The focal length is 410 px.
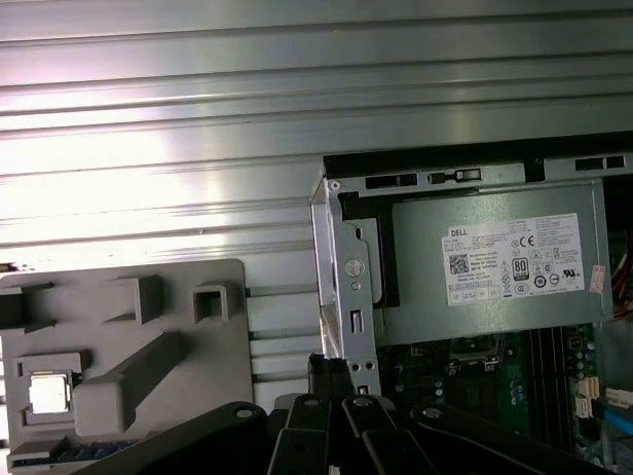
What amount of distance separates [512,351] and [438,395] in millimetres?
79

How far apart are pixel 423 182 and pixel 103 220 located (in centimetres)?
29.3

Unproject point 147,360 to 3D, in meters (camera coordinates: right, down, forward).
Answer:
(-0.120, 0.087, 0.284)

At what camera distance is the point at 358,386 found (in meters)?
0.201

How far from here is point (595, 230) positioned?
22.5cm

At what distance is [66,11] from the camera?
0.365 m

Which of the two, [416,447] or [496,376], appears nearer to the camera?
[416,447]

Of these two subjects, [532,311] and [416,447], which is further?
[532,311]

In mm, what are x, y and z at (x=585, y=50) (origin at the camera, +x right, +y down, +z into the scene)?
(254, -176, 388)

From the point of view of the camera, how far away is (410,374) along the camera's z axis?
1.184ft

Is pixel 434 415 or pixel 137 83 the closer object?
pixel 434 415

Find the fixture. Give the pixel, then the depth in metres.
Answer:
[215,345], 0.363 metres

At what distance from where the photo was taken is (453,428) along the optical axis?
9.6 cm

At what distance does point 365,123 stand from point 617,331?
1.018ft

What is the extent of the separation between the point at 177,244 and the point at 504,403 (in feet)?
1.082

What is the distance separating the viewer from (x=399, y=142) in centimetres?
37.7

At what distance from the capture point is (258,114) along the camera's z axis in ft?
1.220

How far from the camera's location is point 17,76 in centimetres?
36.2
